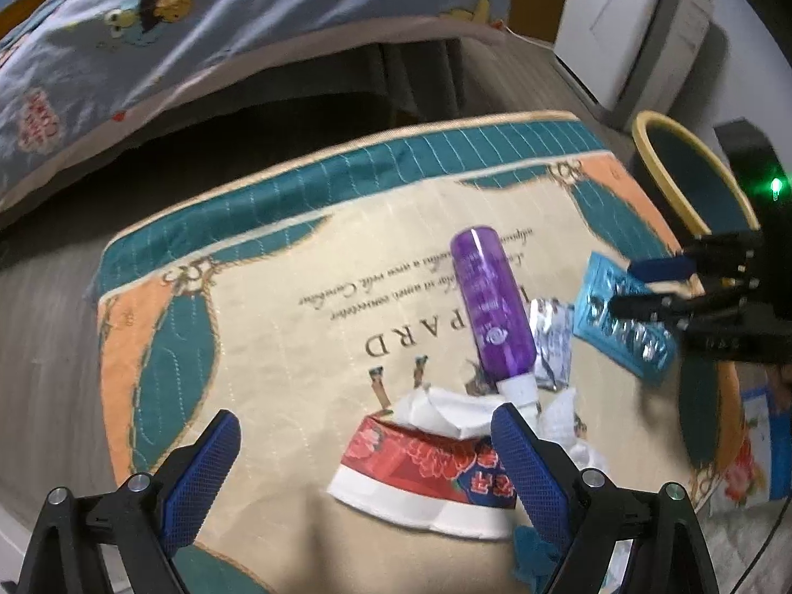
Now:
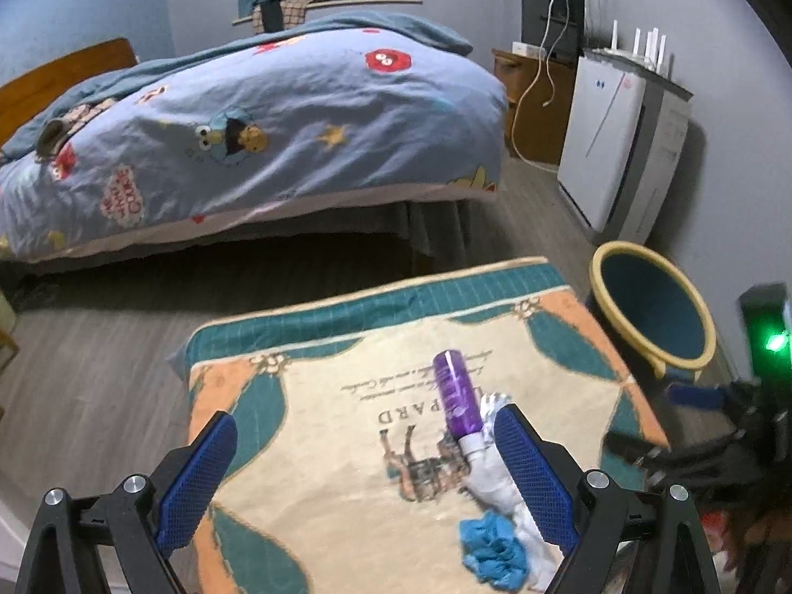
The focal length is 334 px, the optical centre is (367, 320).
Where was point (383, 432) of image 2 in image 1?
[376, 372]
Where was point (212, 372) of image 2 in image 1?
[118, 305]
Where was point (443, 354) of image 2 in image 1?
[467, 235]
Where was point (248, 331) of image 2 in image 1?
[160, 234]
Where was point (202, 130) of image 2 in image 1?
[113, 15]
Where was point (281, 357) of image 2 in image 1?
[206, 264]
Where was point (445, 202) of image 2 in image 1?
[434, 44]
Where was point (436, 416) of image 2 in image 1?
[460, 338]
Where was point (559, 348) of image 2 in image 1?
[618, 232]
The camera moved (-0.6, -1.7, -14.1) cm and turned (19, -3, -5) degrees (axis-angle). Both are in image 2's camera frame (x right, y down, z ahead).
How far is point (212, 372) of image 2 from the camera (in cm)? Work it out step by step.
Same point in image 1: (118, 305)
Lens distortion: too large to triangulate
Depth by eye: about 36.0 cm
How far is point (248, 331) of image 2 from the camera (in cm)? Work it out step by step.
Same point in image 1: (160, 234)
Lens distortion: too large to triangulate
Depth by eye: about 38.6 cm
